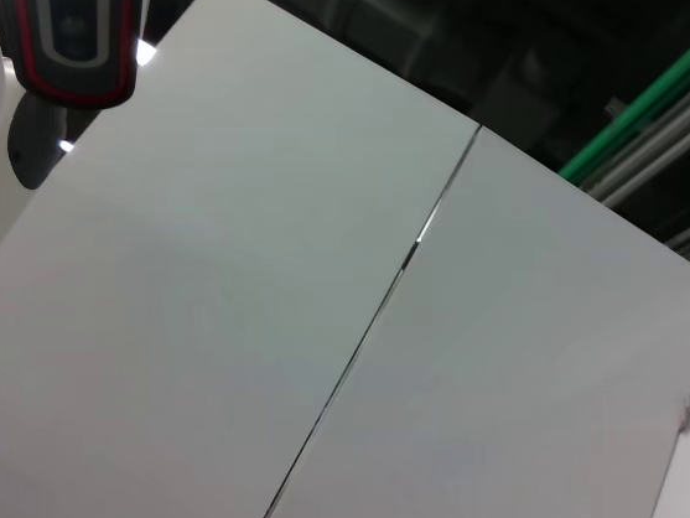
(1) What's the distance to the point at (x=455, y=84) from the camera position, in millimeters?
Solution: 3311 mm
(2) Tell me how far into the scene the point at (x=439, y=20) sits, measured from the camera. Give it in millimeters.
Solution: 3144 mm
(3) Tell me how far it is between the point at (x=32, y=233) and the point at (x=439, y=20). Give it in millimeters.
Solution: 2641 mm
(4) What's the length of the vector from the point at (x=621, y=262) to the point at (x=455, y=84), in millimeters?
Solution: 2459 mm
